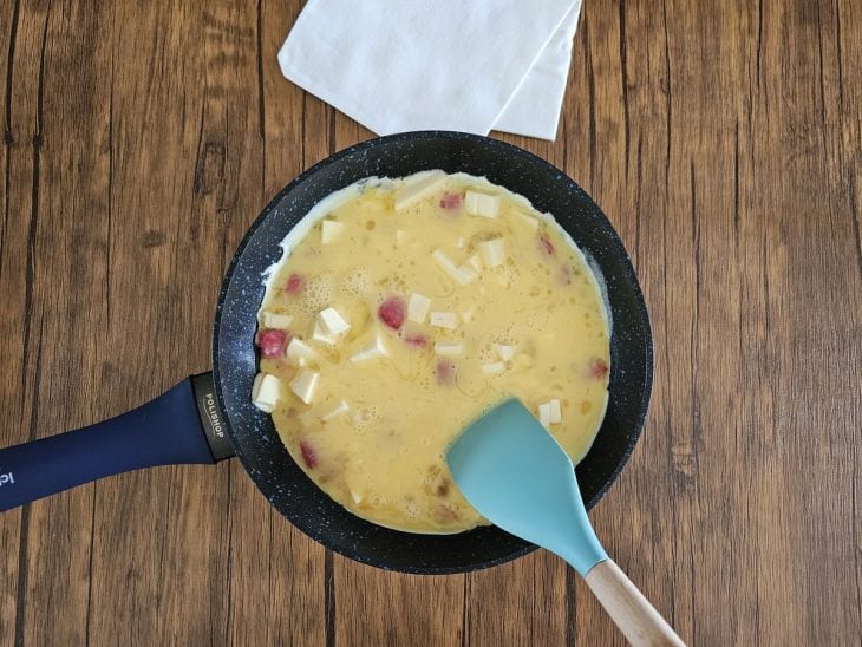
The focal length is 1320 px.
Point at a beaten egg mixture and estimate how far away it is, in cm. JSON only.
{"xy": [425, 338], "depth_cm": 75.8}
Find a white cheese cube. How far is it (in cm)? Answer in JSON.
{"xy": [418, 189], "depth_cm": 77.4}
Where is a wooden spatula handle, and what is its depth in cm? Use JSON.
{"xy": [629, 607], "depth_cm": 62.3}
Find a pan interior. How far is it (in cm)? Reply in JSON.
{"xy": [249, 295], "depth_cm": 75.9}
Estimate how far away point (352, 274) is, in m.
0.765
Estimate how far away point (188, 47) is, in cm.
81.7
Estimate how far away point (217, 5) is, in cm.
81.9
